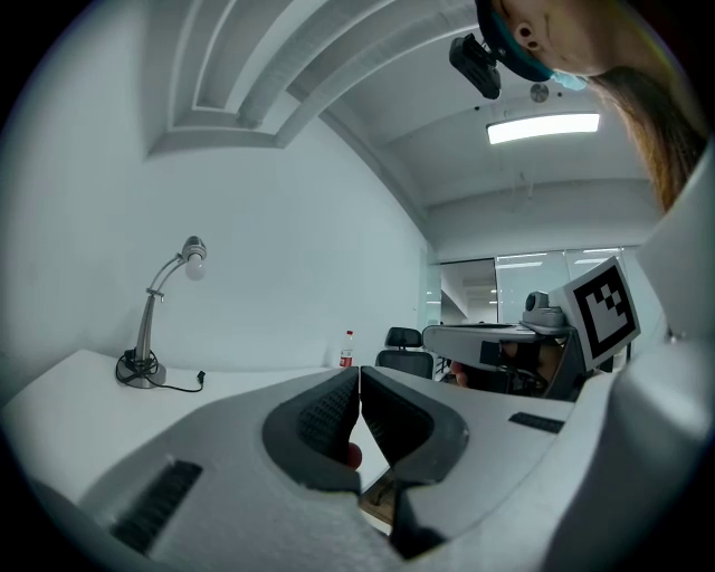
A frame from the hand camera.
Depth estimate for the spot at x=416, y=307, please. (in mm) Looks like 1939 mm.
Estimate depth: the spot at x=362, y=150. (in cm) About 152.8 cm from the camera.
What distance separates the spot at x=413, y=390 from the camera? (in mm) It's roughly 70 mm from the lens.
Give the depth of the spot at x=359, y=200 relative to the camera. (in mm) Approximately 1203 mm.
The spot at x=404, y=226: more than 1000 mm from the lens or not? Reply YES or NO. YES
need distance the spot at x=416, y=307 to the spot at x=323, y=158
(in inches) roughly 68.7 in
